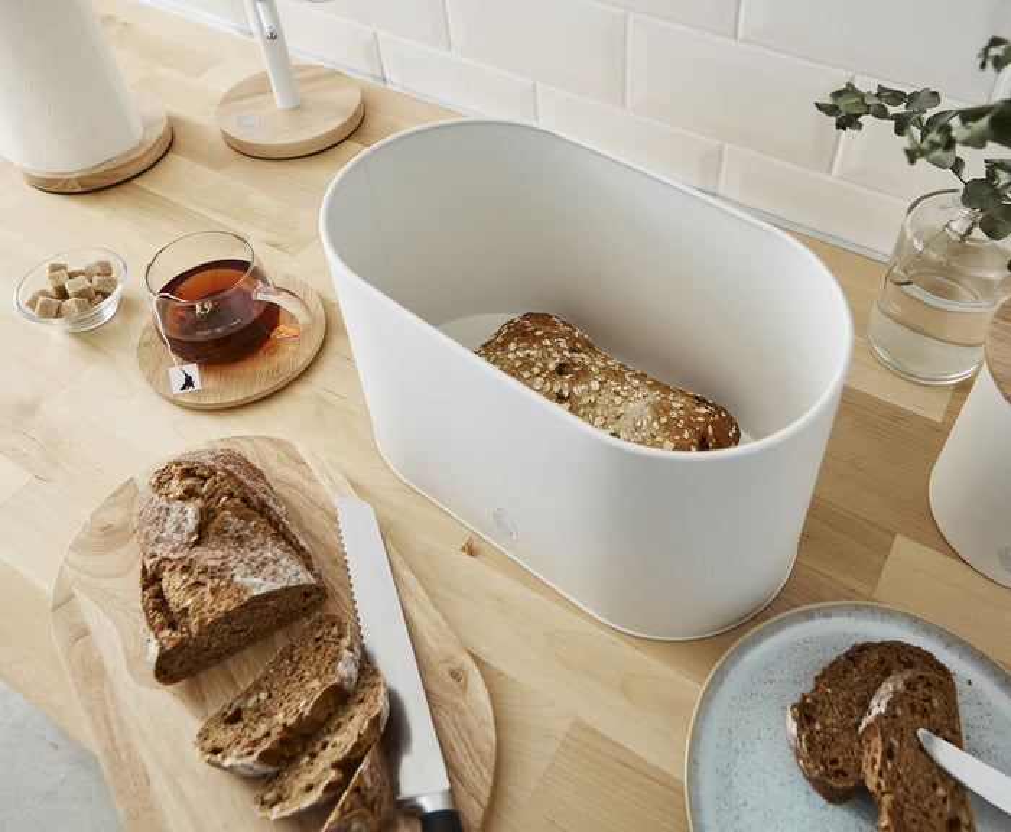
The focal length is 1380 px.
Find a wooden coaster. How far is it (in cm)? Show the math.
Pixel: (241, 373)
Edges: (152, 387), (322, 338)
Size in pixels = √((322 − 152)² + (387 − 338)²) = 177 px
Physical size ≈ 12.2 cm
Depth = focal length × physical size / size in pixels = 1380 × 12.2 / 177 = 95.1 cm
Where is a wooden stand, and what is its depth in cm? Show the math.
Pixel: (117, 163)
Edges: (41, 189), (171, 127)
Size in pixels = √((171 − 41)² + (189 − 127)²) = 144 px
Physical size ≈ 11.5 cm
Depth = focal length × physical size / size in pixels = 1380 × 11.5 / 144 = 110.2 cm
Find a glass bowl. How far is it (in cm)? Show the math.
Pixel: (75, 269)
Edges: (18, 308), (126, 273)
Size in pixels = √((126 − 18)² + (308 − 273)²) = 114 px
Physical size ≈ 8.3 cm
Depth = focal length × physical size / size in pixels = 1380 × 8.3 / 114 = 100.5 cm
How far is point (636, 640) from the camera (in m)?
0.802
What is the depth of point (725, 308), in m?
0.824
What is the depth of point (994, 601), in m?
0.795
